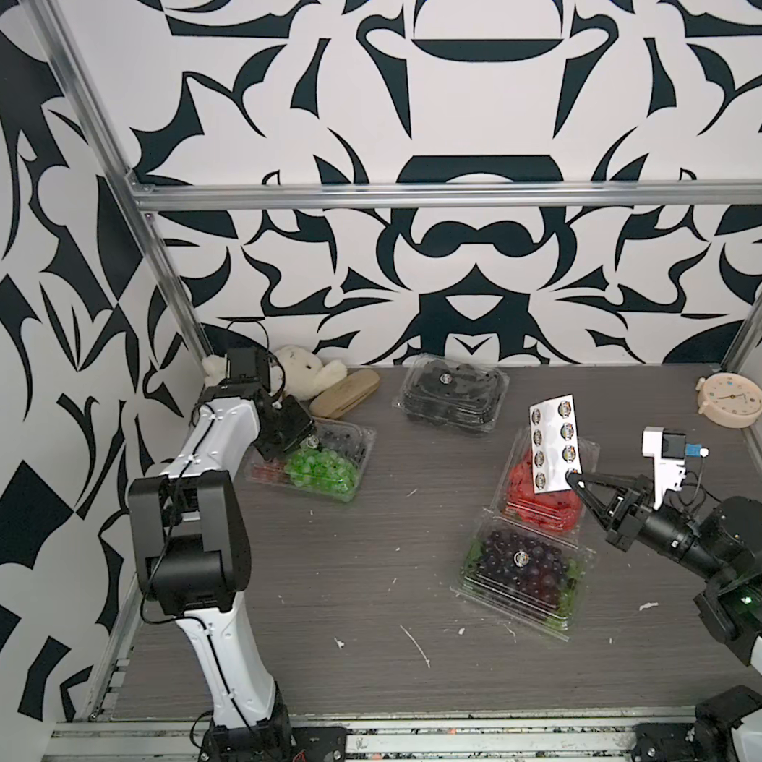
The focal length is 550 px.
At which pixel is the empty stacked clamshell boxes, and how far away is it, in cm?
(439, 386), 109.0 cm
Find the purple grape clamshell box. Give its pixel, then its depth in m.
(537, 579), 0.842 m
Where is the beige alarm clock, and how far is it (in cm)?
(726, 400), 113.9 cm
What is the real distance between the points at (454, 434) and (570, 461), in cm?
44.0
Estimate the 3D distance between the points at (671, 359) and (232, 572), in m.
1.069
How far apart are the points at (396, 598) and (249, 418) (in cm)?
39.8
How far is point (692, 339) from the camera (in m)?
1.211
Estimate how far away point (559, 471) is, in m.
0.699
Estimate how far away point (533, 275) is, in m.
1.097
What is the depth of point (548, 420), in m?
0.722
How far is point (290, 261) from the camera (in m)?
1.071
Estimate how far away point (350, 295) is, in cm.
112.8
